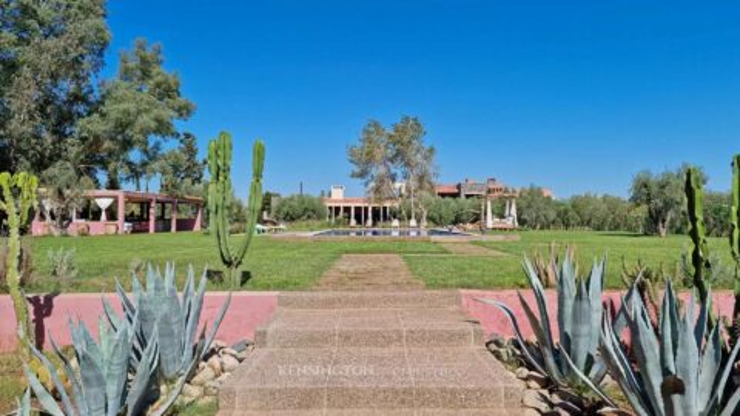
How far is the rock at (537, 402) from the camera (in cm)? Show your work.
Endpoints: (522, 396), (551, 408)
True span ≈ 23.4 cm
Span in the image = √((551 - 522)² + (408 - 396)²) = 31 px
Focal length ≈ 500 px
Distance from the camera = focal length × true span / span in the image = 500 × 23.4 / 31 = 377.4 cm
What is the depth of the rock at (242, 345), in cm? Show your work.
Endpoints: (233, 349), (252, 340)
True span ≈ 21.1 cm
Span in the image = √((252 - 233)² + (349 - 340)²) = 21 px
Distance from the camera = focal length × true span / span in the image = 500 × 21.1 / 21 = 502.4 cm
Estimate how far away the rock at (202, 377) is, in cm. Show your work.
Endpoints: (191, 384), (214, 370)
True span ≈ 22.1 cm
Span in the image = √((214 - 191)² + (384 - 370)²) = 27 px
Distance from the camera = focal length × true span / span in the image = 500 × 22.1 / 27 = 409.3 cm
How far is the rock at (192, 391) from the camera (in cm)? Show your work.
Endpoints: (182, 389), (203, 393)
True span ≈ 17.1 cm
Span in the image = √((203 - 182)² + (393 - 389)²) = 21 px
Distance from the camera = focal length × true span / span in the image = 500 × 17.1 / 21 = 407.1 cm
